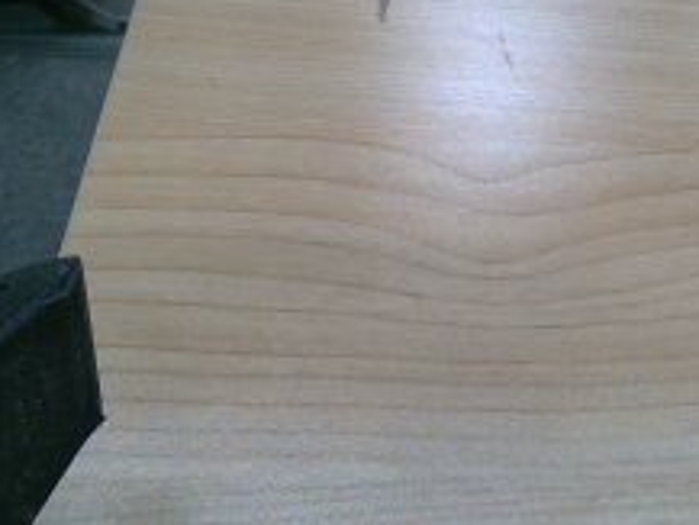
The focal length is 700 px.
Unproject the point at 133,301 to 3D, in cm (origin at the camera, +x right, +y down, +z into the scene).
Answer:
(-4.2, 0.8, 13.9)

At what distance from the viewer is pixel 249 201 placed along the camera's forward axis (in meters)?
0.158

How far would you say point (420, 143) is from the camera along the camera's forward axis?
0.174m

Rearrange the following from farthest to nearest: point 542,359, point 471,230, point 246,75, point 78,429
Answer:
point 246,75 → point 471,230 → point 542,359 → point 78,429

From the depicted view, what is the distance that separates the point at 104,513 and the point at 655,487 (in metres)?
0.093

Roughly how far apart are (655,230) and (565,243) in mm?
23

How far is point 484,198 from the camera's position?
16.3 centimetres

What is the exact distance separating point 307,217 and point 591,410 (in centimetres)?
7.1

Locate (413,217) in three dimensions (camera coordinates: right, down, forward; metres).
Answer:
(0.015, -0.010, 0.157)

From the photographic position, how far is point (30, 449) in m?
0.077

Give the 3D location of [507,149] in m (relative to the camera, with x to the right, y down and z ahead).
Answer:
(0.039, -0.028, 0.174)

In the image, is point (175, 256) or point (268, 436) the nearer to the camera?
point (268, 436)

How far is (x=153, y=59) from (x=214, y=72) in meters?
0.017

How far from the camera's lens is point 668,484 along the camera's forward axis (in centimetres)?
12.1

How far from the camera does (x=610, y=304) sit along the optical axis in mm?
146

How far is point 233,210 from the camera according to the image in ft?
0.510

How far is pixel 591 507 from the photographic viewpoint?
11.8 centimetres

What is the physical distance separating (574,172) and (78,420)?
0.129 metres

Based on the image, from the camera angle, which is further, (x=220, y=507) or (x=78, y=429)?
(x=220, y=507)

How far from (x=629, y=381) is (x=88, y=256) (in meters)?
0.111

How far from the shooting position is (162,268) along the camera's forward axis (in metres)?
0.144

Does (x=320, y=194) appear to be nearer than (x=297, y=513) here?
No

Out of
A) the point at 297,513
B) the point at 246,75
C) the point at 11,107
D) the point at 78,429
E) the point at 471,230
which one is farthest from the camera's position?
the point at 11,107
